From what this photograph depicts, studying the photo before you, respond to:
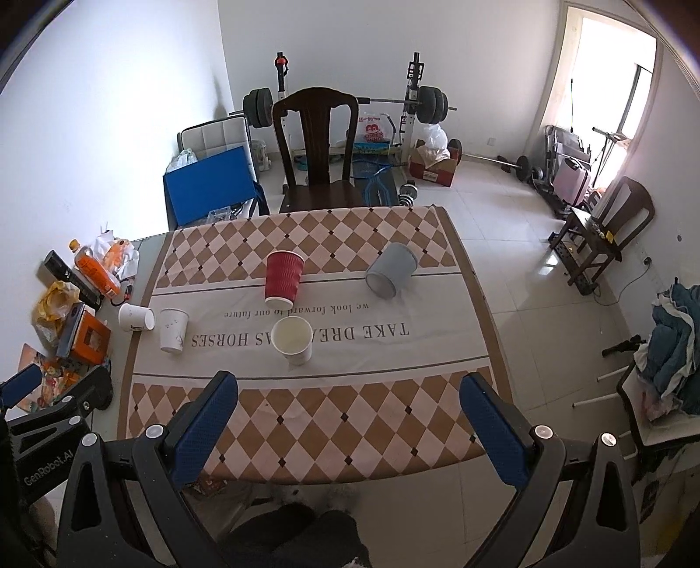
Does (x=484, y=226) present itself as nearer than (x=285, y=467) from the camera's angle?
No

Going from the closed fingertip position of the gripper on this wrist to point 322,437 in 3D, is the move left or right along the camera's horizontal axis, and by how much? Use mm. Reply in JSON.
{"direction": "left", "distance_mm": 48}

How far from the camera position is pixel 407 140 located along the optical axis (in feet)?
6.608

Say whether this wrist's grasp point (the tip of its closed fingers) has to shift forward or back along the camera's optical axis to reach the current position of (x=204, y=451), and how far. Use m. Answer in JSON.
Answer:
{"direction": "back", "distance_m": 0.052}

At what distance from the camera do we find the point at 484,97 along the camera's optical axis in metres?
1.761

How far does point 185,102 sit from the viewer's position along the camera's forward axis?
3.431 ft

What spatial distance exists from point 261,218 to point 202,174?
26.87 inches

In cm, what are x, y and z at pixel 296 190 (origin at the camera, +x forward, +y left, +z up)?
(138.1, 28.2, 58.7)

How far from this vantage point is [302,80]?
1.643 meters

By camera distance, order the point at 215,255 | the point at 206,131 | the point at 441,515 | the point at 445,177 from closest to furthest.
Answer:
the point at 215,255 → the point at 441,515 → the point at 206,131 → the point at 445,177

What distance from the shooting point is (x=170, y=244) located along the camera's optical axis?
2.337 ft

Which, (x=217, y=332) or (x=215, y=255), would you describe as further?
(x=215, y=255)

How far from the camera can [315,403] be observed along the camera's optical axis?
48.2cm

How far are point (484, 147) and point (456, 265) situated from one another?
2.470m

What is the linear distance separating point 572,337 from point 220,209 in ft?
7.292

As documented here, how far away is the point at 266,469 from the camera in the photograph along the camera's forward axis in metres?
0.406

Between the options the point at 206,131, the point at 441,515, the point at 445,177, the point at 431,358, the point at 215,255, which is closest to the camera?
the point at 431,358

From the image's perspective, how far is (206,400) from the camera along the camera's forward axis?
8.8cm

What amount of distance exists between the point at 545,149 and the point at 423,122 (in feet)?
5.206

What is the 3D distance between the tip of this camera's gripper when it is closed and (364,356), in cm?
41.5

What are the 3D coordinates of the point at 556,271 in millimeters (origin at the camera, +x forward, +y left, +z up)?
(1590, -1577, 191)

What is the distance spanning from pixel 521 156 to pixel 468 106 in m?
0.845

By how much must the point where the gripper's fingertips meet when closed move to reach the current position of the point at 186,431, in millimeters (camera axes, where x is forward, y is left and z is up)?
(-59, 55, -8)

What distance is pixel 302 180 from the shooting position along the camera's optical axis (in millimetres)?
2061

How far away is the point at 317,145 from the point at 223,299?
3.283ft

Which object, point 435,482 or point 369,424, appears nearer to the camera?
point 369,424

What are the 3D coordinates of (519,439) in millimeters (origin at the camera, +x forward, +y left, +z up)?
(65, -55, -46)
